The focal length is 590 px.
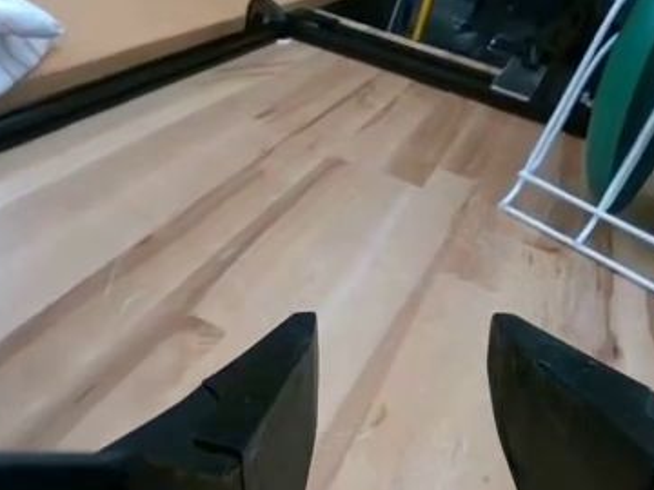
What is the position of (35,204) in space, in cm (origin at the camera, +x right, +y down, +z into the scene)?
(-19.3, -2.7, 39.2)

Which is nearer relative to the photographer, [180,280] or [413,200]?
[180,280]

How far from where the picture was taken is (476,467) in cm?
28.8

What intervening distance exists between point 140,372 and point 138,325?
0.03 meters

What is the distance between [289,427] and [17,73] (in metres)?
0.57

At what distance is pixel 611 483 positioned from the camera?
0.210 feet

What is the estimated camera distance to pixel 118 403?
27.8 cm

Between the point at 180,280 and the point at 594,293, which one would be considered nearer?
the point at 180,280

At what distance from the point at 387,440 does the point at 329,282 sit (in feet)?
0.40

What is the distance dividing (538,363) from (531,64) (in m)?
0.81

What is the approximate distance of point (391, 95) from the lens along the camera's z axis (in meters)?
0.70

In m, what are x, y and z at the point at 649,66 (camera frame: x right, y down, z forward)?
(0.242, -0.134, 0.433)

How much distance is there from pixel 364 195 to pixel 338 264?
0.10 m

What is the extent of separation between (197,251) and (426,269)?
0.521 ft

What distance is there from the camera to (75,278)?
1.119 feet

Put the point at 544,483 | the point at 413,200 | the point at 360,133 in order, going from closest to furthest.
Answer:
the point at 544,483, the point at 413,200, the point at 360,133

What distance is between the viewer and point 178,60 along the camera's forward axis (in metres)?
0.62

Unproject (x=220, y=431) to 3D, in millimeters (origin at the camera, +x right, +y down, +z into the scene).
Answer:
(-11, 20, 63)

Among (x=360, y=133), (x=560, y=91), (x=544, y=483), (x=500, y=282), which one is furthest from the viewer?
(x=560, y=91)

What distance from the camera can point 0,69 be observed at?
51.7 cm

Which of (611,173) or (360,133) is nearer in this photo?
(611,173)

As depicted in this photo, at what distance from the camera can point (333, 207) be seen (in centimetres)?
46.4

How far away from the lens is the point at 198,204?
429 millimetres
